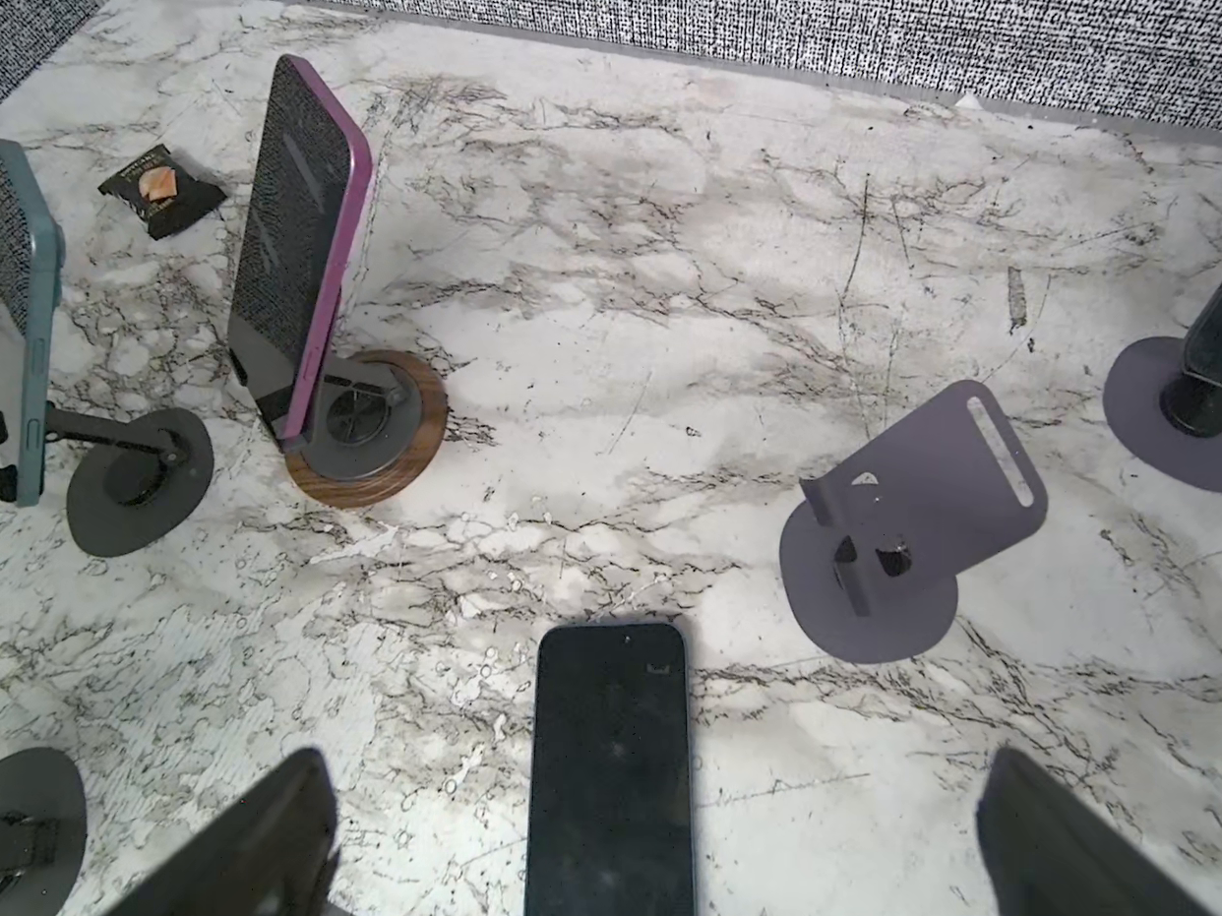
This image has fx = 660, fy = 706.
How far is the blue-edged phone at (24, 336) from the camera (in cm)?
27.9
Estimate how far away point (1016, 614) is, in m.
0.318
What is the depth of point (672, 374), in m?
0.398
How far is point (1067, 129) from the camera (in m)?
0.460
